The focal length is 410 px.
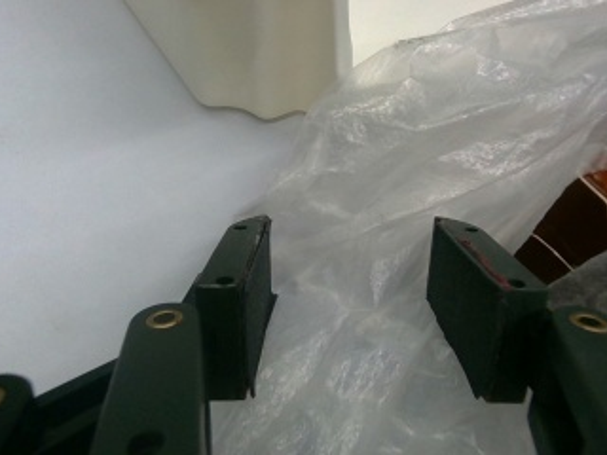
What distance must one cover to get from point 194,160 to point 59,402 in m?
0.087

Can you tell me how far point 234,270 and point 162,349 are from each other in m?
0.021

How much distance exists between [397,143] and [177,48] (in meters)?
0.082

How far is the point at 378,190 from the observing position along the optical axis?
134 mm

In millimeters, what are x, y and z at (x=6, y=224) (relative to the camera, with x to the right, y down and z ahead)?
(-83, -1, 115)

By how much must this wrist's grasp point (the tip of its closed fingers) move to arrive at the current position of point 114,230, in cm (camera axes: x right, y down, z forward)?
(-6.5, -0.7, 0.5)

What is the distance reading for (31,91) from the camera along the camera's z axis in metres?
0.142

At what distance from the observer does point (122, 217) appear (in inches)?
4.73

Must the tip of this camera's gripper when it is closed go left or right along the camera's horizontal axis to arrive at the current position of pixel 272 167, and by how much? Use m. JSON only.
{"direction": "left", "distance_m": 0.021}

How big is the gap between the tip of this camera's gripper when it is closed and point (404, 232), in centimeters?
2.3

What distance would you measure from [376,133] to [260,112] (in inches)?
1.63

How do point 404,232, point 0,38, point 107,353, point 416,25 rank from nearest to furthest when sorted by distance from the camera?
point 107,353 → point 404,232 → point 0,38 → point 416,25

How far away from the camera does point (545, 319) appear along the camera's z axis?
67 millimetres

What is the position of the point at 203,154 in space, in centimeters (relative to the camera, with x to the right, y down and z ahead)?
(-3.2, -2.4, 13.5)

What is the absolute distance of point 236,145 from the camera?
0.454ft

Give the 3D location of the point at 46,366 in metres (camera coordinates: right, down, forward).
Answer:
(-0.061, 0.033, 0.098)

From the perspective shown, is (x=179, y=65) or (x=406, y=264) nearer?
(x=406, y=264)

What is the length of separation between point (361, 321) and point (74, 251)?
80 mm

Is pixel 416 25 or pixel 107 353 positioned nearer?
pixel 107 353

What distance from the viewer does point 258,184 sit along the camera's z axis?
0.427 ft

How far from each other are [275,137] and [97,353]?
84mm

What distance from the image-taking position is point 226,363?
0.074m

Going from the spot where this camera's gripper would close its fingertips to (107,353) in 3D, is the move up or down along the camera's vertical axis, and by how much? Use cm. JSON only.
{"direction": "down", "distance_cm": 2.3}

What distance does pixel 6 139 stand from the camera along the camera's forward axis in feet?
0.429

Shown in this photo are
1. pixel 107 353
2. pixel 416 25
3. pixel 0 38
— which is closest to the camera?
pixel 107 353

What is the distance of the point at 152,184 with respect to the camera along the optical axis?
12.7 cm
